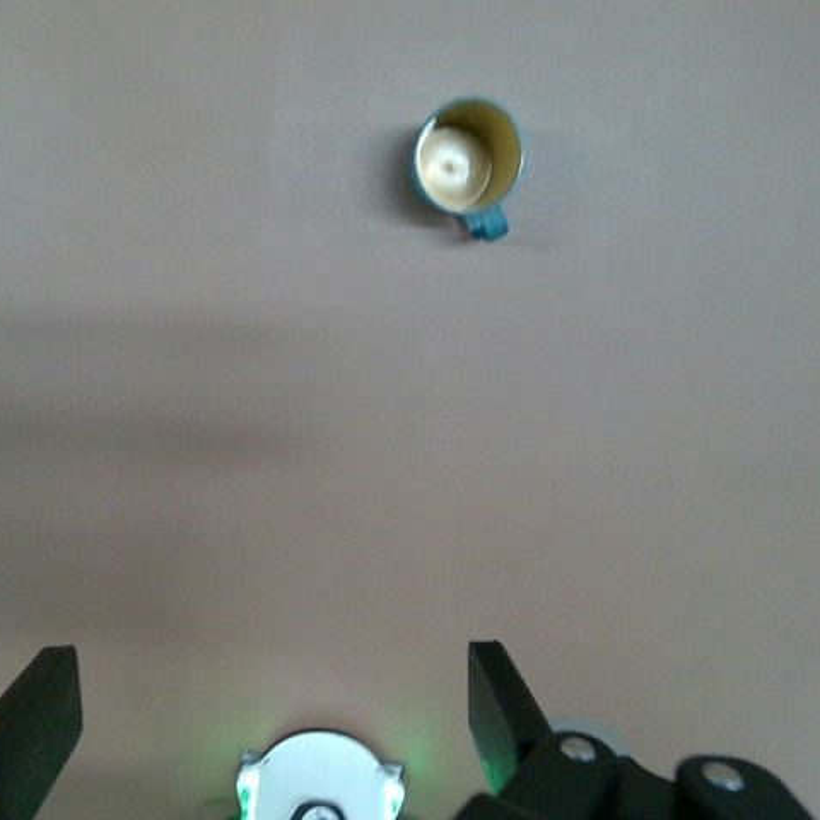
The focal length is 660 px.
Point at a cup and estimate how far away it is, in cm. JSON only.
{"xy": [470, 158], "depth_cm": 57.4}
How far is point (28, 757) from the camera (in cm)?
12.3
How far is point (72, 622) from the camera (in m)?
0.724
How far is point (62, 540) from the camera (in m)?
0.696
